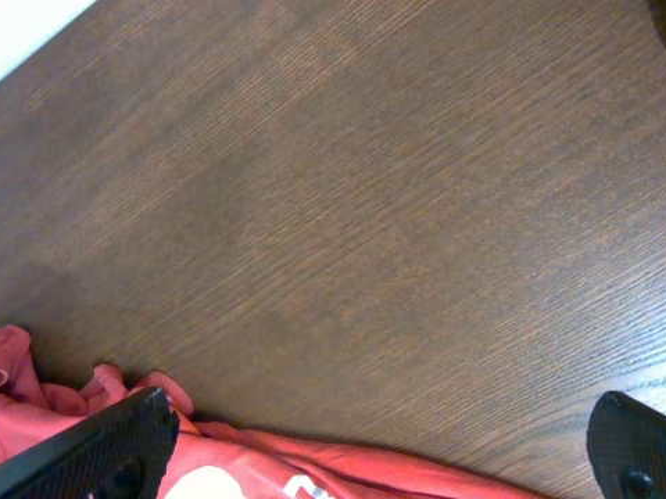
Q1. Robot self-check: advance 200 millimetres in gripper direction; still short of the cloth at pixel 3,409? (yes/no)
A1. No

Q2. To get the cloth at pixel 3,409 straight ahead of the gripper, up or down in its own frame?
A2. Down

